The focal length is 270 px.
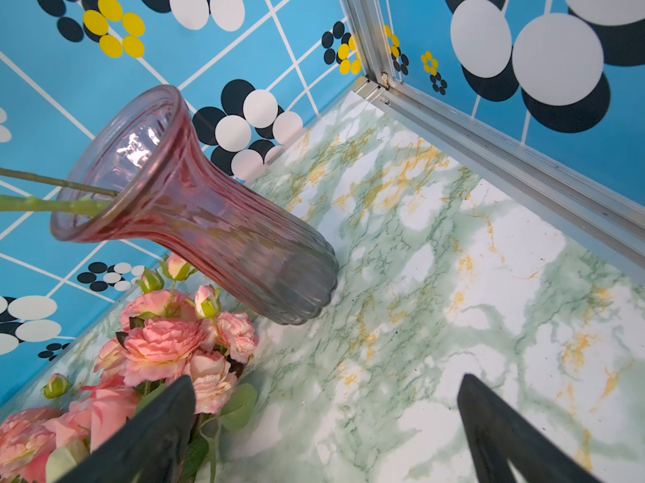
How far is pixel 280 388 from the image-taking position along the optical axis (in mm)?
277

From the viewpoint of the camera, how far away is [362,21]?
410mm

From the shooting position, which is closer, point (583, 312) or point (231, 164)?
point (583, 312)

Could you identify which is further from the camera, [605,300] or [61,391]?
[61,391]

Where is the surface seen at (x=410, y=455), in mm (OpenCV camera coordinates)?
(68, 155, 213)

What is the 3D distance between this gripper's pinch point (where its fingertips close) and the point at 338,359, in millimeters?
180

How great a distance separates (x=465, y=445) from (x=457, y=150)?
10.51 inches

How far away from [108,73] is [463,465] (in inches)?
20.35

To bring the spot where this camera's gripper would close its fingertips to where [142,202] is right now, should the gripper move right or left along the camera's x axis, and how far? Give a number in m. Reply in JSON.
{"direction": "left", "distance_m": 0.088}

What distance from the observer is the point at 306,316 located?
0.275 m

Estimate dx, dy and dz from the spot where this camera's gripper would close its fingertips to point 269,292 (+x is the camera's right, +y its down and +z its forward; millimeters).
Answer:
(-44, -8, 135)

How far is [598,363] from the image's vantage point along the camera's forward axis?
0.628 ft

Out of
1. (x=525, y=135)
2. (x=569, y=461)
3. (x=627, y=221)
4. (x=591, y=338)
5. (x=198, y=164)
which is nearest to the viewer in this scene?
(x=569, y=461)

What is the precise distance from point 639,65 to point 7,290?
2.549 ft

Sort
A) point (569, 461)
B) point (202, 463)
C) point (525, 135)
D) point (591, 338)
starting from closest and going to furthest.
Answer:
point (569, 461), point (591, 338), point (202, 463), point (525, 135)

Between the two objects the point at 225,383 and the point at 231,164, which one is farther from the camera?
the point at 231,164

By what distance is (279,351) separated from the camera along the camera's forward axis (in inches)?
11.58

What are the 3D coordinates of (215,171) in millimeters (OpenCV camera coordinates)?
(-69, -42, 172)

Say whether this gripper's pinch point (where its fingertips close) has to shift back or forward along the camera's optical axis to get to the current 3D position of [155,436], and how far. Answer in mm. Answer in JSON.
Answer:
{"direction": "back", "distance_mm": 17}

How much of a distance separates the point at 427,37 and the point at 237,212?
336 millimetres

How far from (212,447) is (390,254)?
248mm

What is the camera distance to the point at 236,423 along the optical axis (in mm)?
263

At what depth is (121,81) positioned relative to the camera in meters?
0.335

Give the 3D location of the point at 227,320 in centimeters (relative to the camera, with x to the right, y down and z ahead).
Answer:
(-10.1, 8.0, 29.0)

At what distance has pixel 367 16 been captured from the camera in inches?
15.88

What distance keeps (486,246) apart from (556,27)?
17.4 cm

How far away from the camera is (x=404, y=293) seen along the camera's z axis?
265 mm
